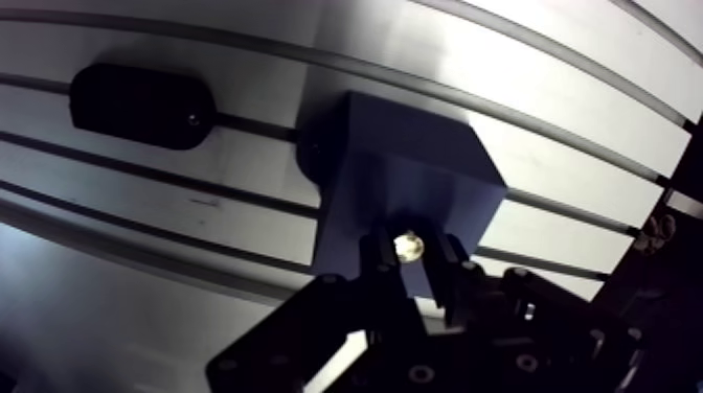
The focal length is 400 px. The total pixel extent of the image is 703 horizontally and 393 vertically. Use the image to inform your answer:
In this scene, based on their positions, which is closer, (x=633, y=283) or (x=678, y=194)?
(x=678, y=194)

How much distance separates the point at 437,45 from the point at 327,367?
276 millimetres

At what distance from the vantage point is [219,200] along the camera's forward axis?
0.263m

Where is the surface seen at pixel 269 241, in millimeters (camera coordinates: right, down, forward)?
(-47, 29, 279)

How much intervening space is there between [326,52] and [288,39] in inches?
0.94

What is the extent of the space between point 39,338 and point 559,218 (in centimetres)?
54.2

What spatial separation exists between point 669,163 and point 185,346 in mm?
439

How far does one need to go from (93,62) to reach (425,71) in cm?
20.6

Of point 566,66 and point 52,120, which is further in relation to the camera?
point 52,120

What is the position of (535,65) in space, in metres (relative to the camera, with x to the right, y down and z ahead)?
(0.117, -0.080, 0.207)

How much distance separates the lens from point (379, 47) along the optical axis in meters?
0.208

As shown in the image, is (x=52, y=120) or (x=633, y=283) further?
(x=633, y=283)

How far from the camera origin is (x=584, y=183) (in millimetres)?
245

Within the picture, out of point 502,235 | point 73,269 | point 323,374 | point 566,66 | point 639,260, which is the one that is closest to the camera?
point 566,66

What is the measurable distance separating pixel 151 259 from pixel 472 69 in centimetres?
26.6

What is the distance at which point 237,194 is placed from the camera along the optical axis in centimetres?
26.5

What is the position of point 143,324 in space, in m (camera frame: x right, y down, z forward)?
(-0.173, 0.112, 0.320)

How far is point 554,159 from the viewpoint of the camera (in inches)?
9.33

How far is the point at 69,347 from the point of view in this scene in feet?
1.171

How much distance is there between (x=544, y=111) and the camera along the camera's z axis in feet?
0.724

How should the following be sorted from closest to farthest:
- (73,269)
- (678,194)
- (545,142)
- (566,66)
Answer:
1. (566,66)
2. (545,142)
3. (73,269)
4. (678,194)

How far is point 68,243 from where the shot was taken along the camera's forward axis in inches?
10.96

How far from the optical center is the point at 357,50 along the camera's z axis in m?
0.209
